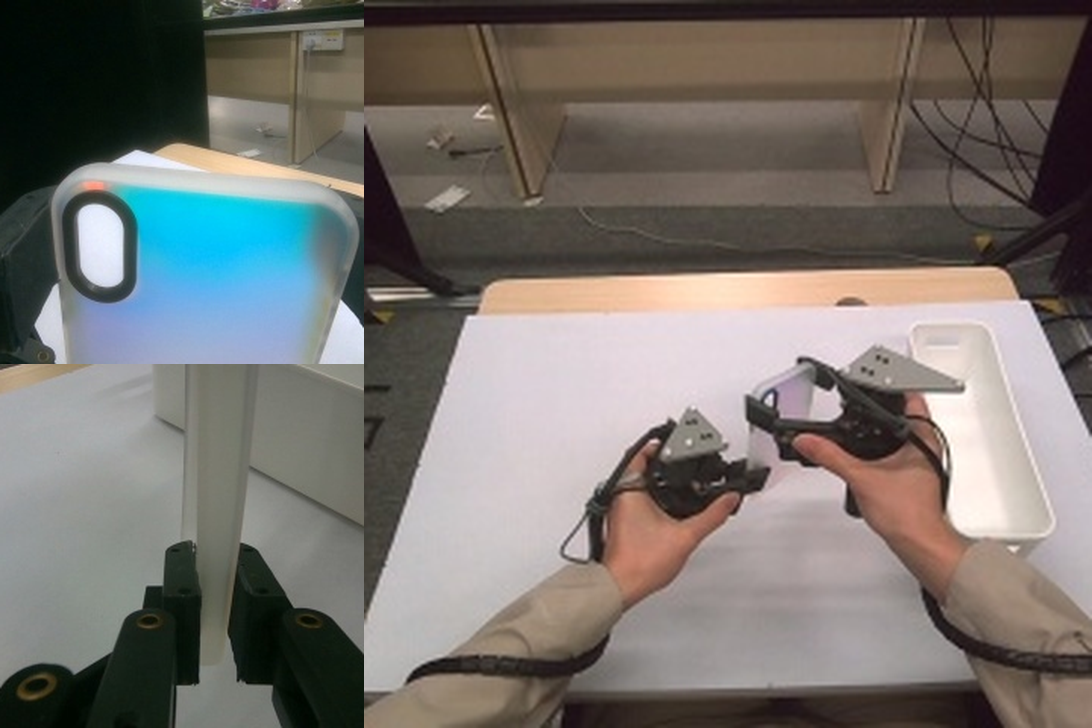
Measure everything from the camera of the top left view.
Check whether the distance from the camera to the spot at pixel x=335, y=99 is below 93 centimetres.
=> no
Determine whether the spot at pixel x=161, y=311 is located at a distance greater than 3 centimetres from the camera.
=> yes
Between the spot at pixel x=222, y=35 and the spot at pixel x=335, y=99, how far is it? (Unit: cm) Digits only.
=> 65.9
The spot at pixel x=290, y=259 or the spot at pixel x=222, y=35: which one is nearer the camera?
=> spot at pixel x=290, y=259
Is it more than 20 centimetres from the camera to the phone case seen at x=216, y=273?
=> no
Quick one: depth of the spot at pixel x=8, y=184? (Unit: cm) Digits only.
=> 101.3
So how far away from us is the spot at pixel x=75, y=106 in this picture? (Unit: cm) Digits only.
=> 121.3
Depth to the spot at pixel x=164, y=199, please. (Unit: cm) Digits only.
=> 7.5
